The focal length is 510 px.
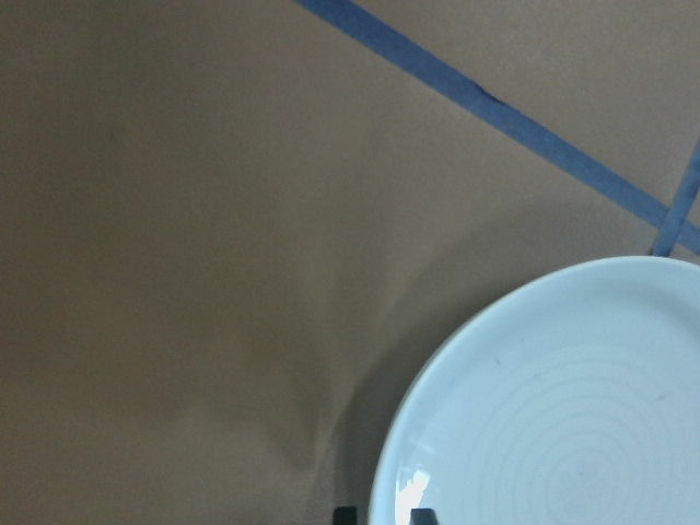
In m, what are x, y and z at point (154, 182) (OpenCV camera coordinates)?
(-0.058, -0.025, 0.151)

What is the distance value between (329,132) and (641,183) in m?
0.127

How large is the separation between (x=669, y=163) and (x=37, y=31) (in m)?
0.223

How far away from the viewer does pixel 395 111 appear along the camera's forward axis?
169 millimetres

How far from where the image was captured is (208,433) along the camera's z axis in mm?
164

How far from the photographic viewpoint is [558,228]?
19.1cm

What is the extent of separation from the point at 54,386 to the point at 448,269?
0.131 meters

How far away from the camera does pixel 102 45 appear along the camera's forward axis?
142 millimetres

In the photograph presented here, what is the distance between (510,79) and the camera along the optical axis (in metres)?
0.179

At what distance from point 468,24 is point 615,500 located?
19.2 cm

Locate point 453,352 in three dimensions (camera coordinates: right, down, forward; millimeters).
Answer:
(35, 29, 171)

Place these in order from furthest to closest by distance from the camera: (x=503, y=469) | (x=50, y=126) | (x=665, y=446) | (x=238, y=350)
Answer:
(x=665, y=446)
(x=503, y=469)
(x=238, y=350)
(x=50, y=126)

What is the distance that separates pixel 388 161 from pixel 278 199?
0.129ft

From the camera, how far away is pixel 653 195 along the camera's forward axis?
0.202 metres

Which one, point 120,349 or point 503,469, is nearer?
point 120,349

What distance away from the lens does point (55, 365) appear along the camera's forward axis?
14.9cm

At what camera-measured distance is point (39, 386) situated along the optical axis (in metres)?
0.148

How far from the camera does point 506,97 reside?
0.180m

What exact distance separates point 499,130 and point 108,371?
0.495 feet

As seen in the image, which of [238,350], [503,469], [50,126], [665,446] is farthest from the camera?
[665,446]

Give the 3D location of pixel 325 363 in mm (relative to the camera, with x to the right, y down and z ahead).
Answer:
(-8, 33, 172)

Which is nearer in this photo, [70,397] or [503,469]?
[70,397]

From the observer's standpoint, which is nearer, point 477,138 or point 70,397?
point 70,397
